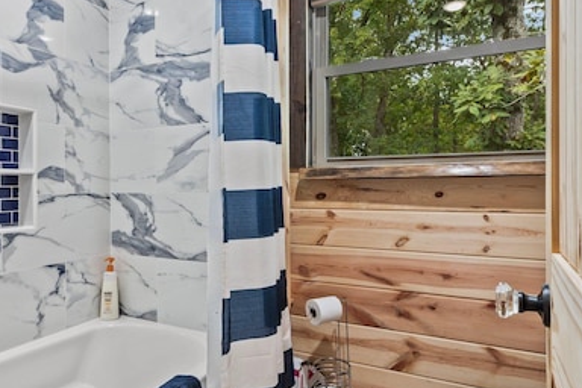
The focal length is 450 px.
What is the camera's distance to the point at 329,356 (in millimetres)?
2021

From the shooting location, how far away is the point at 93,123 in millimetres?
2061

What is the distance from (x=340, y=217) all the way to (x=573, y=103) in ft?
4.77

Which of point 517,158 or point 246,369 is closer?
point 246,369

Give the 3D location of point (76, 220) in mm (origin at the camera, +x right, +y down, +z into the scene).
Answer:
(-1004, 125, 1960)

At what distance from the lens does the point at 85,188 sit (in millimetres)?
2016

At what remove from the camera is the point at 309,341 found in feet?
6.74

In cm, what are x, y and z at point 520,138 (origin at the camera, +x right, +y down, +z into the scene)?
(86, -21, 189)

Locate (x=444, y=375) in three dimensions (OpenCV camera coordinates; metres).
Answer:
(0.58, 0.70, 1.87)

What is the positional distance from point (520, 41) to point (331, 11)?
80 cm

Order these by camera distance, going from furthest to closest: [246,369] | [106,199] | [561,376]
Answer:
[106,199], [246,369], [561,376]

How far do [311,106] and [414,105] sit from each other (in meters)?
0.45

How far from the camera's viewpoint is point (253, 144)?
5.06 feet

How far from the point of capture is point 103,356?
6.28ft

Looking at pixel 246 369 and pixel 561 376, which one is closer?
pixel 561 376

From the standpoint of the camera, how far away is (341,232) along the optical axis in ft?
6.61

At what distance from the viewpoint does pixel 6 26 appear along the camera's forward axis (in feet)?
5.35

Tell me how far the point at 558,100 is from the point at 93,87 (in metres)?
1.93

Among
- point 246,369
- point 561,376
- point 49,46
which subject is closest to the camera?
point 561,376

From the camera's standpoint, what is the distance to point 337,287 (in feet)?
6.63

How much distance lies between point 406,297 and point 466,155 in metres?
0.62

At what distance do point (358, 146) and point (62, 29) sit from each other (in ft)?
4.77
